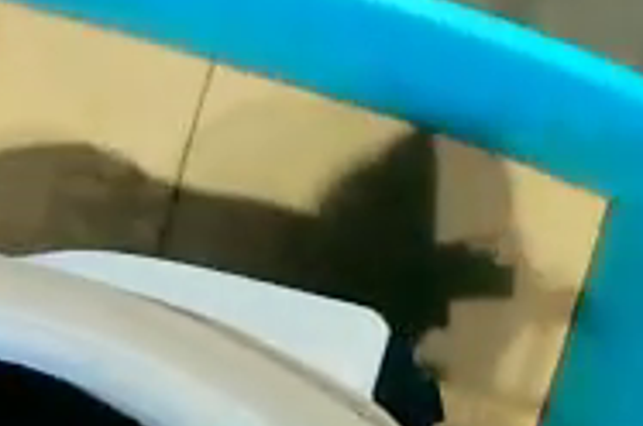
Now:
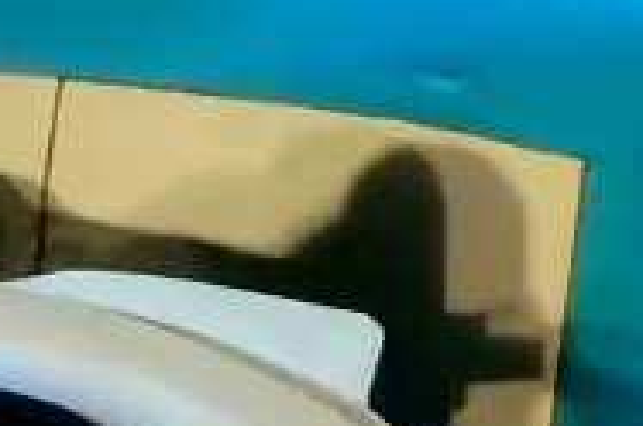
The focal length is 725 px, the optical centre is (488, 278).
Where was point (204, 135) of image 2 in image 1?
[317, 132]
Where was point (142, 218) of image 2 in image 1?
[257, 187]
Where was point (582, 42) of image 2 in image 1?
[620, 138]
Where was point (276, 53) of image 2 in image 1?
[395, 91]
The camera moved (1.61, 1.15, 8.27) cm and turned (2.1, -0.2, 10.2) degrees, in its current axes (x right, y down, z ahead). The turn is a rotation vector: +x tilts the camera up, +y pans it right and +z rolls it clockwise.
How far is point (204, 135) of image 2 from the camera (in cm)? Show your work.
Same point in image 1: (317, 132)
Lens distortion: too large to triangulate
Estimated depth ≈ 25.4 cm
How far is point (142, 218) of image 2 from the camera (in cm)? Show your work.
Same point in image 1: (257, 187)
Lens distortion: too large to triangulate
Estimated depth ≈ 25.0 cm
